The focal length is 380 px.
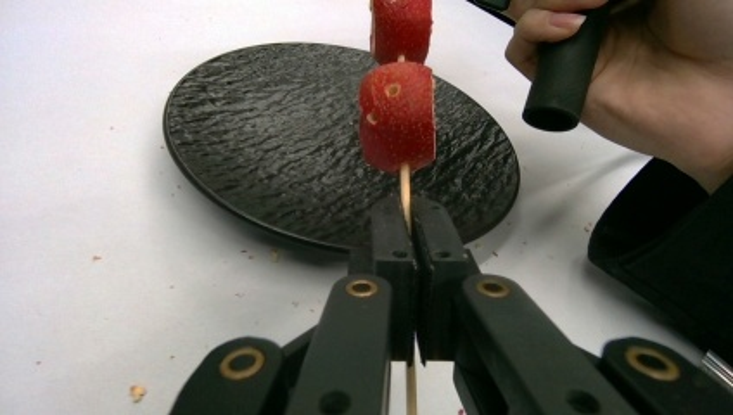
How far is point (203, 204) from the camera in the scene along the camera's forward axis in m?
0.185

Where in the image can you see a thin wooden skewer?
(407, 192)

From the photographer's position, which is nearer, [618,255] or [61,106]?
[618,255]

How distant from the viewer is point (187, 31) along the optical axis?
312mm

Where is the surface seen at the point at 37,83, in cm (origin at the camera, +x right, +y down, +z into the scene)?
(-19.9, -7.5, 22.5)

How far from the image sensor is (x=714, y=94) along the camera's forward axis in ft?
0.470

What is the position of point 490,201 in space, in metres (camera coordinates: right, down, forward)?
(0.066, -0.003, 0.202)

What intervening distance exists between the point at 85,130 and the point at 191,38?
0.139 metres

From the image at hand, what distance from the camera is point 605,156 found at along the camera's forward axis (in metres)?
0.310

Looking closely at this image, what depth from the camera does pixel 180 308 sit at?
145 mm

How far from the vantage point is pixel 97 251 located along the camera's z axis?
155 mm

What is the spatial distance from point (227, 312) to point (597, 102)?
180 mm

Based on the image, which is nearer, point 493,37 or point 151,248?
point 151,248

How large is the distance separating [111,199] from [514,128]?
0.939 feet

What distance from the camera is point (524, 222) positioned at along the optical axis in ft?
0.748

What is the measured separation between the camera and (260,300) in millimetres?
155

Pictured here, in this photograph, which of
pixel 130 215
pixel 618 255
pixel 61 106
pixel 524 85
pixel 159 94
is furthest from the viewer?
pixel 524 85

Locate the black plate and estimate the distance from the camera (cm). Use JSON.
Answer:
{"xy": [261, 130], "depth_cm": 22.0}

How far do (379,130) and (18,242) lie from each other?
0.518 feet
